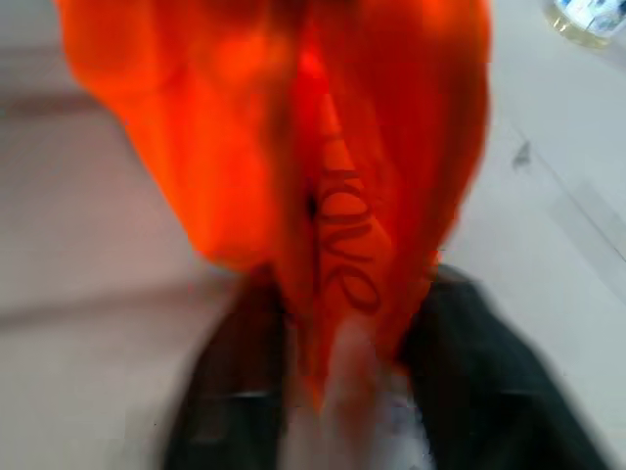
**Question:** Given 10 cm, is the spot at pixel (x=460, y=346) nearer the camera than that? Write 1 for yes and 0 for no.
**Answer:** 1

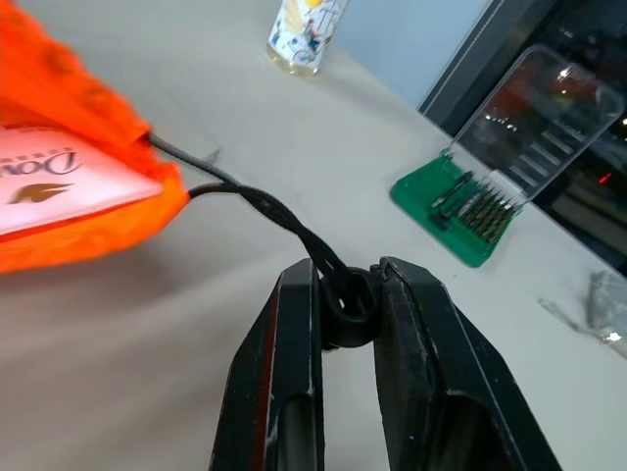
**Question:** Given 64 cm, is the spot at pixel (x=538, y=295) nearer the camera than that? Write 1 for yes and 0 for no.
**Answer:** 1

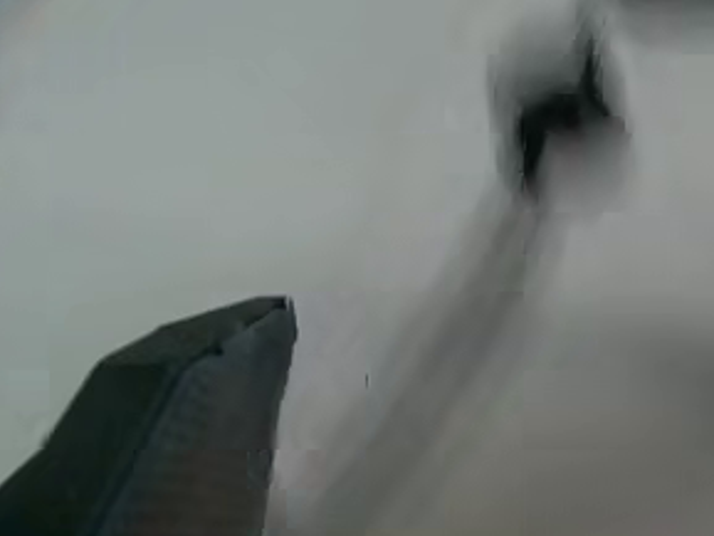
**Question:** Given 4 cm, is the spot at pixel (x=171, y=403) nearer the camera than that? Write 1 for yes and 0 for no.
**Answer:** 0

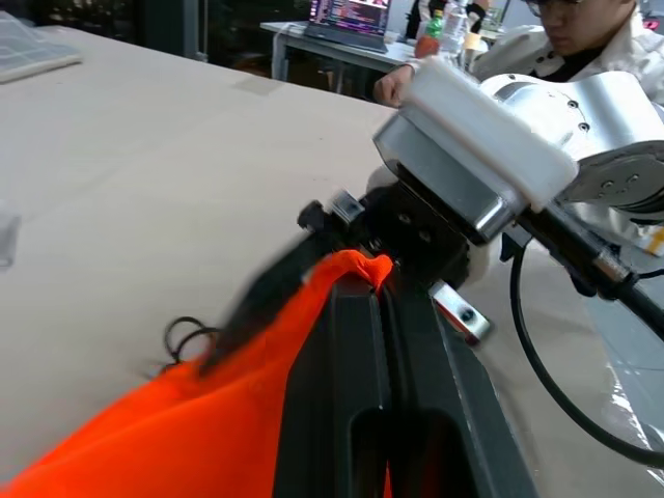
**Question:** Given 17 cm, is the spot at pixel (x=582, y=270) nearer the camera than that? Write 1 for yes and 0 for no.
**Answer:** 1

